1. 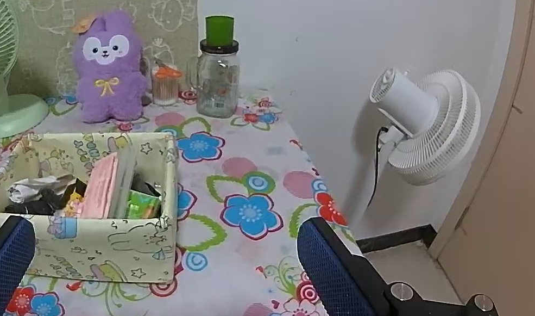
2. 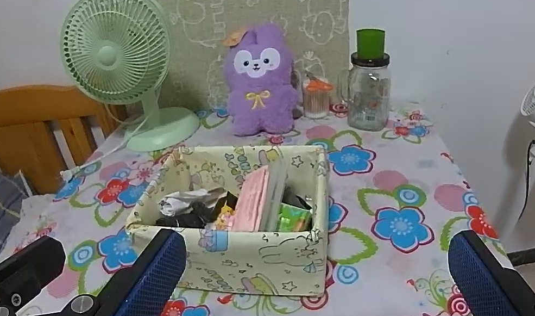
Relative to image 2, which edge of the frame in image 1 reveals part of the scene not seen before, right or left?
right

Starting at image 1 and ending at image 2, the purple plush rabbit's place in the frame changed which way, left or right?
right

